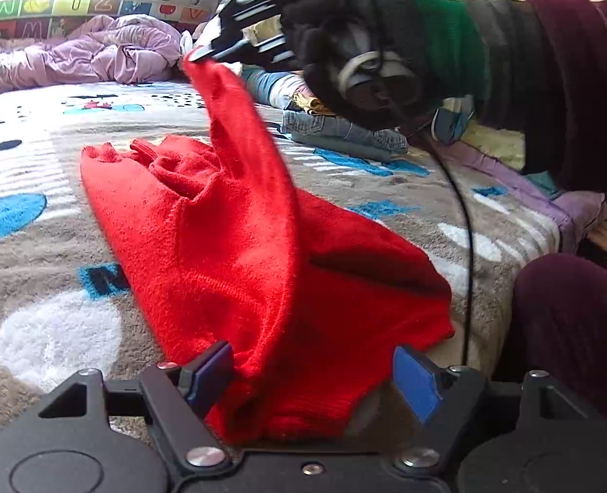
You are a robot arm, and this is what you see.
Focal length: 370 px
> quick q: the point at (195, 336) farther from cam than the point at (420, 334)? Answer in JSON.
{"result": false}
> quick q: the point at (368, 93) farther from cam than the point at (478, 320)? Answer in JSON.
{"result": false}
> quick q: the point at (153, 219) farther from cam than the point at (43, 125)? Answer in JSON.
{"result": false}
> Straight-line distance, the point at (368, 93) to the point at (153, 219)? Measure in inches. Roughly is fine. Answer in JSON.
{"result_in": 6}
